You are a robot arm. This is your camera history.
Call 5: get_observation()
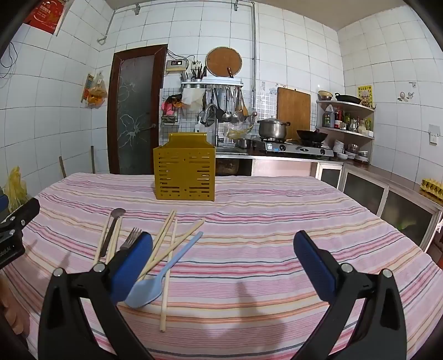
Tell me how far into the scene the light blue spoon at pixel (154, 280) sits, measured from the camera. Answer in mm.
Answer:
177 millimeters
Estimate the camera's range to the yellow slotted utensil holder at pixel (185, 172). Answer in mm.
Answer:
405 millimeters
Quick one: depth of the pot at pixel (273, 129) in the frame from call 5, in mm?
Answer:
1317 millimeters
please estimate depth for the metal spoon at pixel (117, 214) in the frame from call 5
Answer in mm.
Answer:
319 millimeters
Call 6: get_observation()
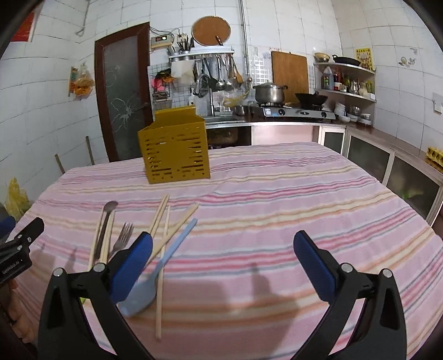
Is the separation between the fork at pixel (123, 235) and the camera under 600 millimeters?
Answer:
Yes
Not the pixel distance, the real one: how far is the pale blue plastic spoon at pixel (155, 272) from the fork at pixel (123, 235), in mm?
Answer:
98 millimeters
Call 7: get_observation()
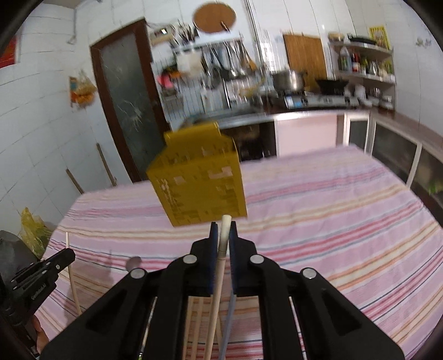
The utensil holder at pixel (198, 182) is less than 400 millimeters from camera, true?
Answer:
Yes
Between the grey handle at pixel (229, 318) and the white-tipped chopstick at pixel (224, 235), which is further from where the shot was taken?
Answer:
The grey handle
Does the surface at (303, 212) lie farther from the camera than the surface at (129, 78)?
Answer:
No
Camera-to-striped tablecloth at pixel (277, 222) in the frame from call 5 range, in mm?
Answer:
325 millimeters
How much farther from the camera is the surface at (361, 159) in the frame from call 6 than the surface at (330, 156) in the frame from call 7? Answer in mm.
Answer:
680 millimeters
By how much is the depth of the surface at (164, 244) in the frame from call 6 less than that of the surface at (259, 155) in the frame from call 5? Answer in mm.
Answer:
972 millimeters
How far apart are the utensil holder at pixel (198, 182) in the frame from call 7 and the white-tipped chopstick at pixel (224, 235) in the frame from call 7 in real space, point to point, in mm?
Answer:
168 millimeters
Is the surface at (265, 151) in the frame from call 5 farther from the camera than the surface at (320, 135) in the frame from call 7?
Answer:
Yes
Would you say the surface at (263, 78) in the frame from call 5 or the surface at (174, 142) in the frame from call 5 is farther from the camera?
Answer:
The surface at (263, 78) in the frame from call 5
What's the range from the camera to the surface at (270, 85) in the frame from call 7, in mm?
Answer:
1314 millimeters
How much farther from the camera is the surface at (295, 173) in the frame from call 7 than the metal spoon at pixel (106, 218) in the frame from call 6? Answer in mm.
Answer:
118 millimeters
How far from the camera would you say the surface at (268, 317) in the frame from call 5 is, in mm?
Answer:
133 millimeters
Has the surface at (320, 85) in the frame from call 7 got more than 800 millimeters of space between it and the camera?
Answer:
Yes
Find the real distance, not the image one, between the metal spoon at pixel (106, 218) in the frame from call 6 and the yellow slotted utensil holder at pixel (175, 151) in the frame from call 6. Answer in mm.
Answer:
204 millimeters
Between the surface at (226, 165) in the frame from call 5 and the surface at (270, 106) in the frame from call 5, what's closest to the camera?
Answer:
The surface at (226, 165) in the frame from call 5
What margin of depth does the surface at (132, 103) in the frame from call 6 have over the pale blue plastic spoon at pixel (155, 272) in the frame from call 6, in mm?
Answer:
1245 millimeters
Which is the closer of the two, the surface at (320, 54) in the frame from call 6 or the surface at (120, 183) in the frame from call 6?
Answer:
The surface at (120, 183) in the frame from call 6
